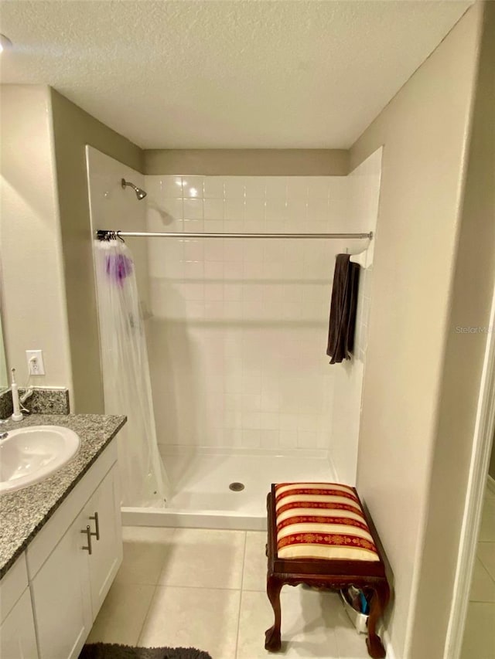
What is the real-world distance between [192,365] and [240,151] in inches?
63.1

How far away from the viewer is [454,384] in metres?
1.15

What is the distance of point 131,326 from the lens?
2.13 meters

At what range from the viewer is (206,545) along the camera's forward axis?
6.87ft

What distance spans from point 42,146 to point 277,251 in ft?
5.17

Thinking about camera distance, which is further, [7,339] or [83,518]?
[7,339]

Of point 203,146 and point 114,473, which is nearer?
point 114,473

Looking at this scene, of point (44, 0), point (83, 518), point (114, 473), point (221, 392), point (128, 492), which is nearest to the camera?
point (44, 0)

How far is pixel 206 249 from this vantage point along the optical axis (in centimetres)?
271

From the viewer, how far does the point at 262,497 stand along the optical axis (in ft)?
8.30

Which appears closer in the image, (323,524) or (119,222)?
(323,524)

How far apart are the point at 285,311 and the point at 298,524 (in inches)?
60.6

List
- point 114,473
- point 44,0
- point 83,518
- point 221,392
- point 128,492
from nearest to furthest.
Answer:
point 44,0
point 83,518
point 114,473
point 128,492
point 221,392

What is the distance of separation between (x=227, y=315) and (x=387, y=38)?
1.93 metres

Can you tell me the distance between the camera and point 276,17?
3.48 ft

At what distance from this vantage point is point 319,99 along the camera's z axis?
164 centimetres

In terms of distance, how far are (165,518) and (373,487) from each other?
1.24 metres

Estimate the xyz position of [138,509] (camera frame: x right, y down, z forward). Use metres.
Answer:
(-0.66, 1.09, 2.24)

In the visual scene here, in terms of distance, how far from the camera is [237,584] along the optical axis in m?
1.86

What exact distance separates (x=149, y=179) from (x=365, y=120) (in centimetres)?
150

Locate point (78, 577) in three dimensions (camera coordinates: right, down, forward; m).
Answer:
(-0.62, 0.92, 1.36)

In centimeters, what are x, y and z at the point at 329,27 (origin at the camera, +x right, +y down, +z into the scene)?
(24, -90, 110)

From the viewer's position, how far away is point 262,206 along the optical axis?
2.65 m
